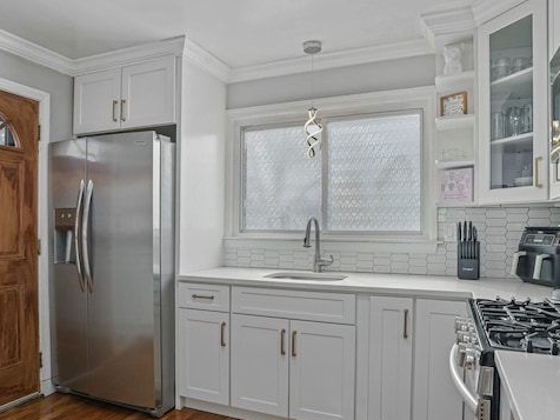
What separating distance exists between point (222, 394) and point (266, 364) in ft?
1.21

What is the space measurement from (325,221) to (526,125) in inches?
56.6

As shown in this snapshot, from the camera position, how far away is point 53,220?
3041 mm

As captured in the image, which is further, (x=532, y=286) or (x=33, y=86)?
(x=33, y=86)

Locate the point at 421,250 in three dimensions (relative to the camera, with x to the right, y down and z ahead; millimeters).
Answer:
(919, 262, 2945)

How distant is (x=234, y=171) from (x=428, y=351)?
193cm

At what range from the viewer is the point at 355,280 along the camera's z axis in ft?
8.74

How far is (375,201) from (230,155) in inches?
46.0

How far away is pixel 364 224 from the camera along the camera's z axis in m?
3.17

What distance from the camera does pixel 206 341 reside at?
277cm

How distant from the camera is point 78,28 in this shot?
8.89 ft

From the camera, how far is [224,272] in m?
3.04

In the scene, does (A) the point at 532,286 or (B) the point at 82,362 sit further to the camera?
(B) the point at 82,362

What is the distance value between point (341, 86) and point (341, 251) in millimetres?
1160

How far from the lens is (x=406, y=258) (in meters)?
2.97

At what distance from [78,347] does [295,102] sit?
227 centimetres

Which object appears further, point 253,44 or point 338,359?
point 253,44

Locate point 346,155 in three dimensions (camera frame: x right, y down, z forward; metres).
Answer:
(0.47, -0.38, 3.24)

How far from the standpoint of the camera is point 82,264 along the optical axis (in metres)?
2.87

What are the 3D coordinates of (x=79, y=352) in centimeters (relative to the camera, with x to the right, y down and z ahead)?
(-134, 95, 292)

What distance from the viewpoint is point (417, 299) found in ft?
7.61
